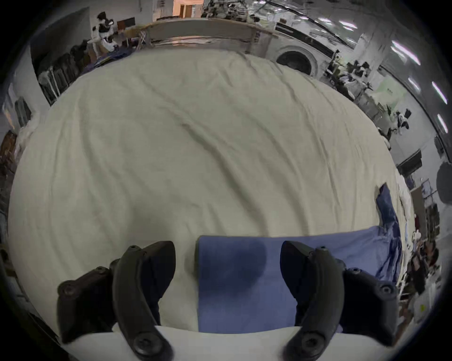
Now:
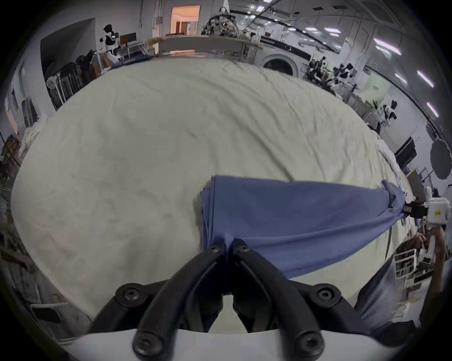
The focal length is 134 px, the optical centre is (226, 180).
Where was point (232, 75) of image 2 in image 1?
[237, 94]
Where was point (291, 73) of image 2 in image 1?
[309, 71]
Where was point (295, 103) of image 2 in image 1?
[333, 165]
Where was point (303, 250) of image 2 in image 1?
out of view
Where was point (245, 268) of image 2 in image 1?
on the gripper
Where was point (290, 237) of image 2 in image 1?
out of view
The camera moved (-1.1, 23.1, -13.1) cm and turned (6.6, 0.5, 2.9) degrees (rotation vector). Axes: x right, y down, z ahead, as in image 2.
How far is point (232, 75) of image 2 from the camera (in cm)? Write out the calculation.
In image 1: (237, 94)
Lens distortion: too large to triangulate
Estimated depth ≈ 38.5 cm
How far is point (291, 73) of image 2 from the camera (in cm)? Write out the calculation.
In image 1: (309, 71)
Lens distortion: too large to triangulate
Estimated depth ≈ 105.0 cm
